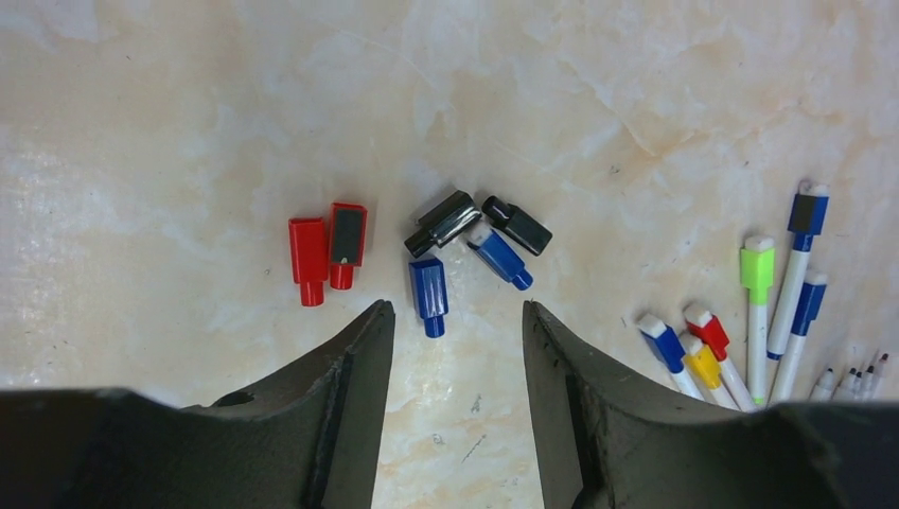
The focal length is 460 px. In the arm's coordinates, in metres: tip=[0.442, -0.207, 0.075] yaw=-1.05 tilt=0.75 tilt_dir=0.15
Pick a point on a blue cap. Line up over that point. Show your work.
Blue cap: at (425, 269)
Spot straight below the gripper: (422, 282)
Gap right in the picture ≈ 0.001 m
Gap up in the picture ≈ 0.005 m
Picture right, in the arm's axes = (cos(yaw), sin(yaw)) = (cos(-1.05), sin(-1.05)) = (0.498, -0.867)
Picture up, in the arm's axes = (-sin(yaw), cos(yaw)) = (0.867, 0.498)
Move = gap right · picture right + gap up · picture up = 0.001 · (0.498, -0.867) + 0.005 · (0.867, 0.498) = (0.005, 0.002) m
Target = tip + move = (0.442, -0.207) + (0.005, 0.002) = (0.447, -0.205) m
Distance to move = √(0.005² + 0.002²) = 0.005 m
Lined up already (within 0.02 m)? 0.005 < 0.02, so yes
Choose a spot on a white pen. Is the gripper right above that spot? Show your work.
White pen: at (828, 376)
Spot straight below the gripper: (422, 282)
Gap right in the picture ≈ 0.292 m
Gap up in the picture ≈ -0.092 m
Picture right, in the arm's axes = (cos(yaw), sin(yaw)) = (cos(-1.05), sin(-1.05)) = (0.498, -0.867)
Picture up, in the arm's axes = (-sin(yaw), cos(yaw)) = (0.867, 0.498)
Move = gap right · picture right + gap up · picture up = 0.292 · (0.498, -0.867) + (-0.092) · (0.867, 0.498) = (0.066, -0.299) m
Target = tip + move = (0.442, -0.207) + (0.066, -0.299) = (0.508, -0.506) m
Distance to move = √(0.066² + (-0.299)²) = 0.306 m
Lined up (within 0.02 m)? 0.306 ≥ 0.02, so no
